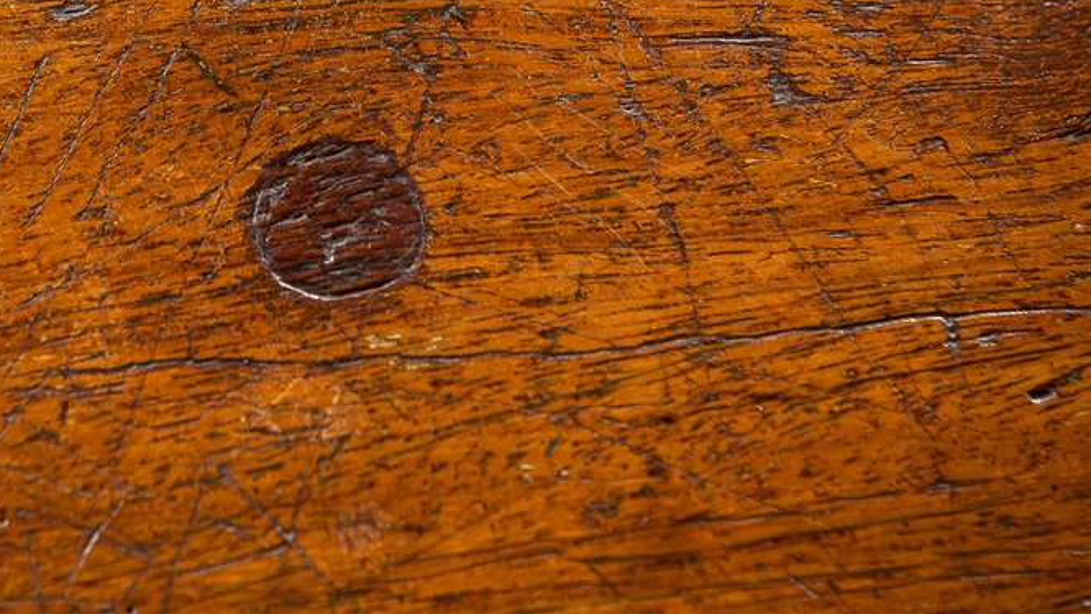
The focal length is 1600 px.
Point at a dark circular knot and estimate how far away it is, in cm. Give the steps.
Pixel: (338, 220)
Endpoints: (250, 207), (429, 232)
Apparent span = sqrt((429 - 250)^2 + (232 - 207)^2) = 181 px
True span: about 1.3 cm
Depth = focal length * true span / apparent span = 1600 * 1.3 / 181 = 11.5 cm
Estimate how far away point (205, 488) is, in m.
0.11
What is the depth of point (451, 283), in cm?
11.4
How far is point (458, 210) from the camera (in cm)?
11.6
